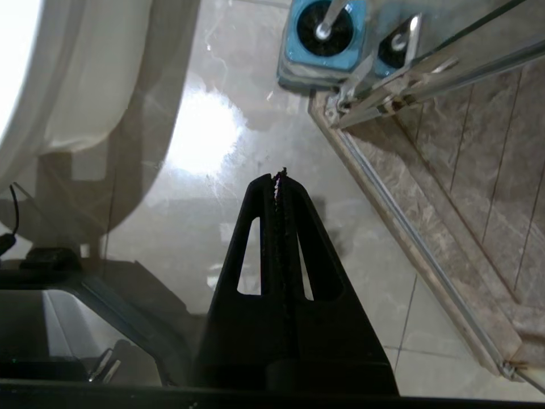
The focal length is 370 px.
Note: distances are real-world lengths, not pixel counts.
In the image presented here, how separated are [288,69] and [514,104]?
43.8cm

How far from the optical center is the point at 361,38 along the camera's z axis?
0.50 m

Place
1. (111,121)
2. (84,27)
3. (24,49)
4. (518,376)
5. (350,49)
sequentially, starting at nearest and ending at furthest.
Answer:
(24,49)
(84,27)
(350,49)
(111,121)
(518,376)

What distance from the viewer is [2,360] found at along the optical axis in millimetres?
425

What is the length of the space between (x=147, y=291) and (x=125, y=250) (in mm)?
90

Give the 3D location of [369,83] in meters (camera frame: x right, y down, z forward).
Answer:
(0.119, -0.152, 0.466)

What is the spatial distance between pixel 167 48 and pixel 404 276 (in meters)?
0.62

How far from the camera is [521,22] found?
0.736ft

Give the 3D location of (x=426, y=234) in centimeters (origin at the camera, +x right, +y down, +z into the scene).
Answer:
(27.2, 5.4, 67.8)

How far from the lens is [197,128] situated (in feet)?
2.16

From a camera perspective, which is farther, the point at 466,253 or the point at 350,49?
the point at 466,253

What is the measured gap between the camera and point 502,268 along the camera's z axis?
2.378 feet

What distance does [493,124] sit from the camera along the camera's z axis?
0.69 meters

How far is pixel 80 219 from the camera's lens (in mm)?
659

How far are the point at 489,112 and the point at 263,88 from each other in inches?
16.14

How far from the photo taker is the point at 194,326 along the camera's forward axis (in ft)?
2.29

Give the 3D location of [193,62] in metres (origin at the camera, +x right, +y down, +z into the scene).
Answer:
(-0.145, -0.256, 0.641)

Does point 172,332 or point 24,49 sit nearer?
point 24,49

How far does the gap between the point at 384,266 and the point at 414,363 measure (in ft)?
0.68

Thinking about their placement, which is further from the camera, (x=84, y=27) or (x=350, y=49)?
(x=350, y=49)

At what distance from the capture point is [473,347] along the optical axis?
719mm

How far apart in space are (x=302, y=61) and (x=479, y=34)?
272mm

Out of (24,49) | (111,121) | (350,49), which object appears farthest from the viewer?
(111,121)
